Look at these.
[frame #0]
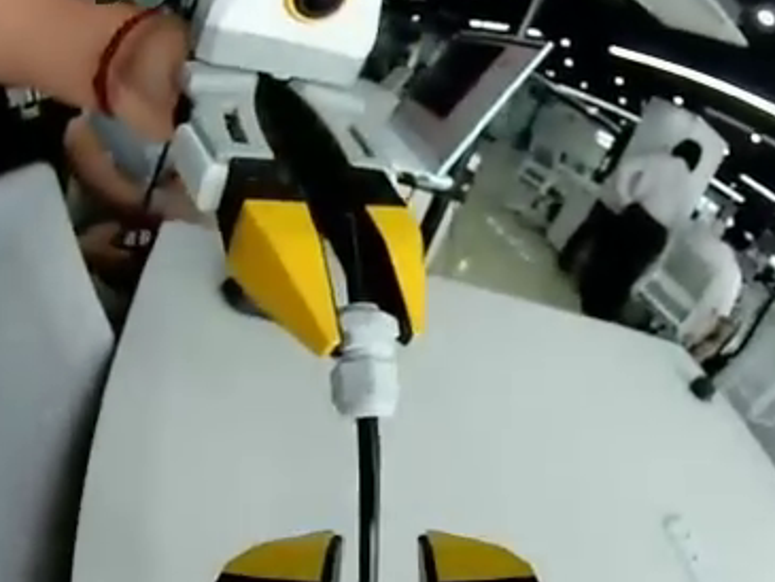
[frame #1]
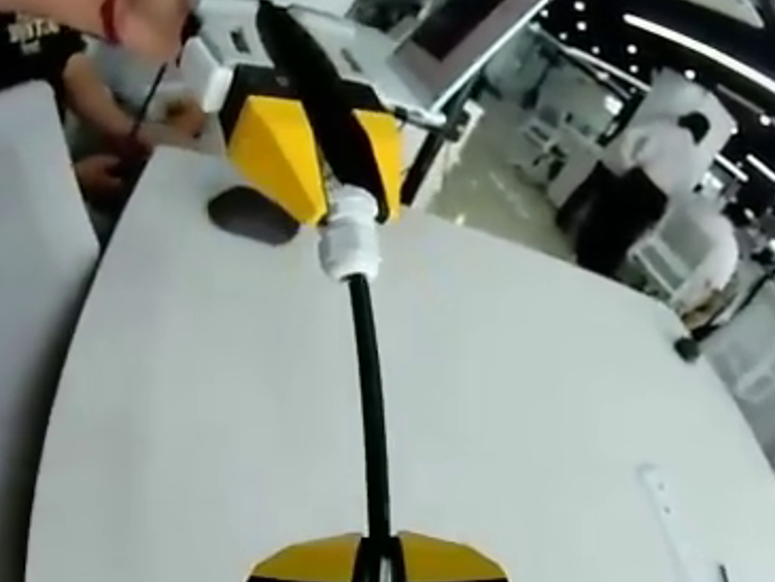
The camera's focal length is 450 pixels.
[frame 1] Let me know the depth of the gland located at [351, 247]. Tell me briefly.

It's roughly 0.136 m from the lens.

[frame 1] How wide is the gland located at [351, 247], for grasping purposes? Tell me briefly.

Roughly 0.018 m.

